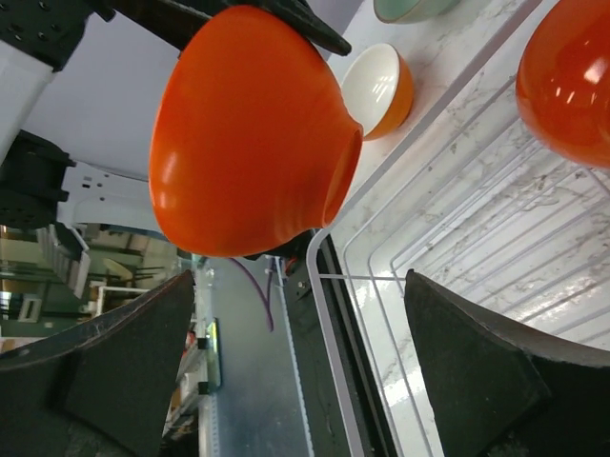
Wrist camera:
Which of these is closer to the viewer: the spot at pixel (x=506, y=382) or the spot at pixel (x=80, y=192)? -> The spot at pixel (x=506, y=382)
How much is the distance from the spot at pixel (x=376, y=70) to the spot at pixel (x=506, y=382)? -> 45.7 cm
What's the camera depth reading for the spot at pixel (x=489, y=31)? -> 36.9 cm
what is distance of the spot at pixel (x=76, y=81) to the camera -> 64.0 cm
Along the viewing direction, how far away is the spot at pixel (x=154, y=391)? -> 10.9 cm
